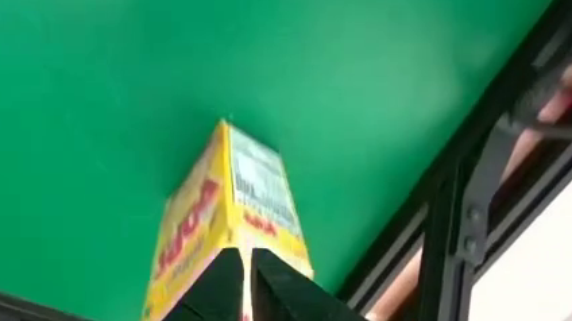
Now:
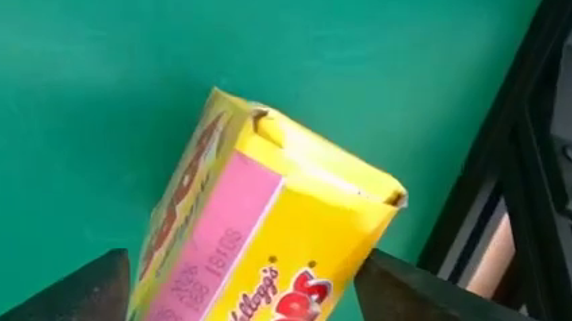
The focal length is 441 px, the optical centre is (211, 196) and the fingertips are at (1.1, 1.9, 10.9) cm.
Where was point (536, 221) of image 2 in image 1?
[436, 256]
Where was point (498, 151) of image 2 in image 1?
[434, 192]
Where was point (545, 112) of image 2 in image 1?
[467, 176]
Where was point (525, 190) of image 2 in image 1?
[437, 231]
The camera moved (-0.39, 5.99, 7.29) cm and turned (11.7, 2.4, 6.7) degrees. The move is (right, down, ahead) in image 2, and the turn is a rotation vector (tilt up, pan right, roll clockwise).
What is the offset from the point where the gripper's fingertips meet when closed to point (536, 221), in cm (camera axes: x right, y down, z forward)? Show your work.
Match in image 1: (436, 256)
Lens distortion: small
With the camera's turn undone = (436, 256) rotated by (-11.7, -2.4, -6.7) degrees = (433, 322)
Disparity in x = 433 - 536 = -103 px
Pixels from centre = 433 - 211 = 222 px
Depth = (focal length × move right - pixels from centre × move ahead) / disparity = (441 × (-0.39) - 222 × 7.29) / (-103) = (-171.99 - 1618.38) / (-103) = -1790.37 / (-103) = 17.4 cm
Right of the camera ≈ 13.0 cm
Down from the camera ≈ 1.0 cm
From the fingertips = (right, down, depth) - fingertips = (13.0, 1.0, 17.4) - (1.1, 1.9, 10.9) = (11.9, -0.9, 6.5) cm
Between the fingers? no
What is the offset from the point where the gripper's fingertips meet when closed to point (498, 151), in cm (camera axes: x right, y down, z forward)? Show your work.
Match in image 1: (434, 192)
Lens distortion: small
With the camera's turn undone = (434, 192) rotated by (-11.7, -2.4, -6.7) degrees = (417, 257)
Disparity in y = 257 - 151 = 106 px
Pixels from centre = 257 - 196 = 61 px
Depth = (focal length × move down - pixels from centre × move ahead) / disparity = (441 × 5.99 - 61 × 7.29) / 106 = (2641.59 - 444.69) / 106 = 2196.9 / 106 = 20.7 cm
Right of the camera ≈ 13.6 cm
Down from the camera ≈ -2.1 cm
From the fingertips = (right, down, depth) - fingertips = (13.6, -2.1, 20.7) - (1.1, 1.9, 10.9) = (12.5, -4.0, 9.8) cm
Between the fingers? no
